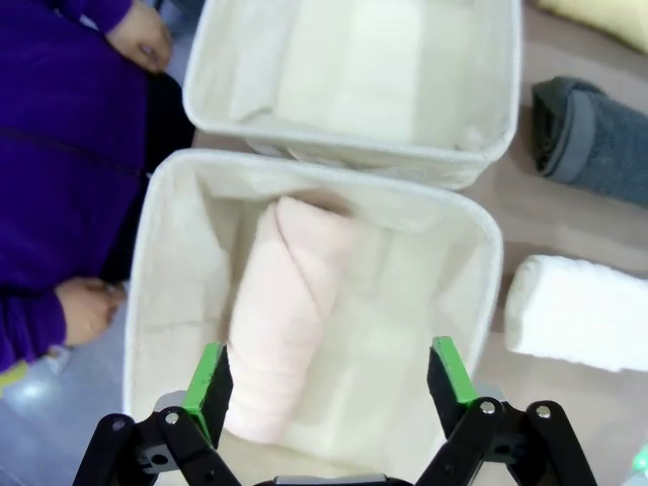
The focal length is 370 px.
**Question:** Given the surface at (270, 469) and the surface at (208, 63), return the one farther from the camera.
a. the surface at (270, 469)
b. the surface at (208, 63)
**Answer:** a. the surface at (270, 469)

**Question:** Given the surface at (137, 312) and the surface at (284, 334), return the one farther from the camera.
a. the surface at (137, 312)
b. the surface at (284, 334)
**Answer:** b. the surface at (284, 334)

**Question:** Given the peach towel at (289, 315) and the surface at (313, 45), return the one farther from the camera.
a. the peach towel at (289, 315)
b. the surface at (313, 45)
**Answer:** b. the surface at (313, 45)

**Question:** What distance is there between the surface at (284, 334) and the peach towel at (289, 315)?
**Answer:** 16 mm

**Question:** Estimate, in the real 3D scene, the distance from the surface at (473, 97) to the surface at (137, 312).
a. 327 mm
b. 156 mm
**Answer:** a. 327 mm

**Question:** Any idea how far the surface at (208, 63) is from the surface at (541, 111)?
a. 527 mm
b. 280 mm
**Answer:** b. 280 mm

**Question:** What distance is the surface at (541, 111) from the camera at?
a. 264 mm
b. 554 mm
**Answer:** a. 264 mm

